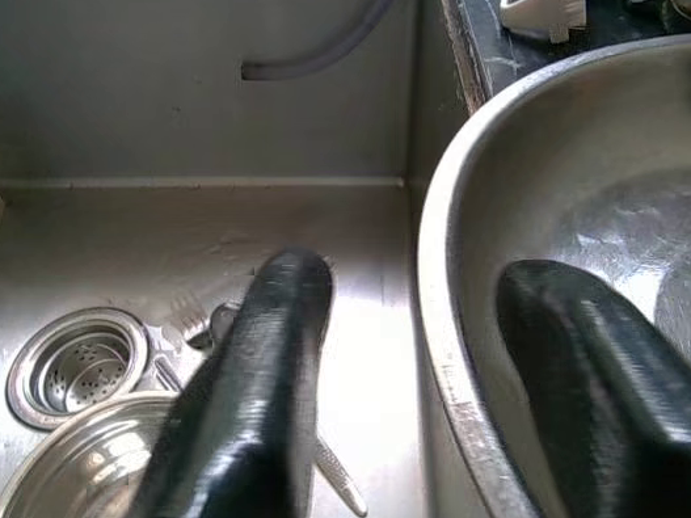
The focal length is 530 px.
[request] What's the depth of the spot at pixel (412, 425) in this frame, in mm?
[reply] 374 mm
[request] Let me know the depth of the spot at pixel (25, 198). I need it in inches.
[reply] 20.9 in
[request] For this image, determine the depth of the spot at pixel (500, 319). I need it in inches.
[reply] 3.8 in
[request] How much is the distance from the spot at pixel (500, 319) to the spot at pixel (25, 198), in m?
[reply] 0.568 m
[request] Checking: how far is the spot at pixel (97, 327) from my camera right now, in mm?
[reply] 434 mm
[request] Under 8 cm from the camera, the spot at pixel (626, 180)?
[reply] no
